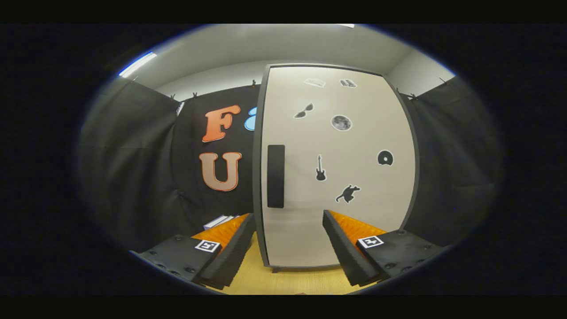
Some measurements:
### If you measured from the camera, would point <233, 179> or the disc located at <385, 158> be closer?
disc located at <385, 158>

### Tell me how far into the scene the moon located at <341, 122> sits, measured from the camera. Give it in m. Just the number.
0.277

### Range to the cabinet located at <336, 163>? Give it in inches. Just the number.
10.7

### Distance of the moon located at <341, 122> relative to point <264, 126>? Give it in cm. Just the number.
16.1

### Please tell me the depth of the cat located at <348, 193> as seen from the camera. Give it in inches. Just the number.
10.5

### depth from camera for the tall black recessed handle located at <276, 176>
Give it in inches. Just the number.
10.3

